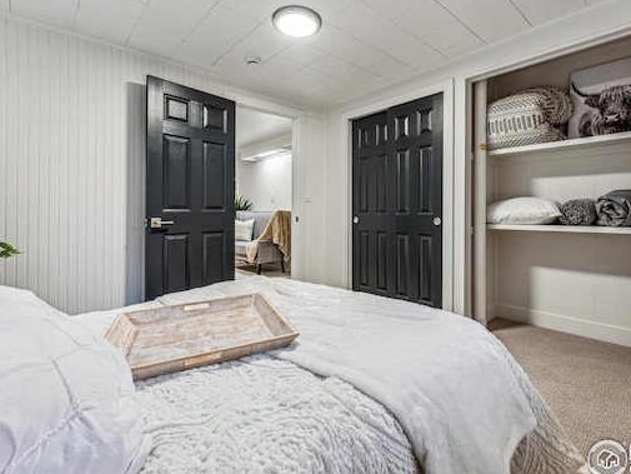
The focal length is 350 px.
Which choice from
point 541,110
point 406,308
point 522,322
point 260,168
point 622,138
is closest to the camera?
point 406,308

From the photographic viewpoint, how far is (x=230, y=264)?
3.10 m

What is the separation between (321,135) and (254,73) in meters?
1.14

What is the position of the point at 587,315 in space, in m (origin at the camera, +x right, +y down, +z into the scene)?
(2.20, 0.63, 2.64)

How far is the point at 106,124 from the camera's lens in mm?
2678

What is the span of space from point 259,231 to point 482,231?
385 centimetres

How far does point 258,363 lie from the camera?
919mm

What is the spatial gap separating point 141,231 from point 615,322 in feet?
12.3

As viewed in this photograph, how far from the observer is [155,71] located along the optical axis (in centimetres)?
287

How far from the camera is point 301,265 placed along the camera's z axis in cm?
385

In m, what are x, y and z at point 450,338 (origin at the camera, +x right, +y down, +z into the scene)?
(0.41, 0.31, 1.02)

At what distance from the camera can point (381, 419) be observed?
690 millimetres

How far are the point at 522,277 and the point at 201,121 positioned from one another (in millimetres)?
3149

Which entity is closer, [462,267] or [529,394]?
[529,394]

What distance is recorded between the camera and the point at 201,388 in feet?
2.64

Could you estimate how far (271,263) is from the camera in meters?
5.61

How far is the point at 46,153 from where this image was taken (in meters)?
2.46

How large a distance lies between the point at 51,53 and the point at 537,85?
374 centimetres

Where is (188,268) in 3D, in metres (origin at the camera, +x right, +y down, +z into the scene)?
(-1.01, 0.25, 2.88)

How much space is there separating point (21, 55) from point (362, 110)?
2658 mm

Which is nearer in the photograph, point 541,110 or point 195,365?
point 195,365

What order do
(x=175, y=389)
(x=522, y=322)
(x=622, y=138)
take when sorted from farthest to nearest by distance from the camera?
(x=522, y=322) → (x=622, y=138) → (x=175, y=389)

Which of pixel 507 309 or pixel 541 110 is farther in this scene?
pixel 507 309
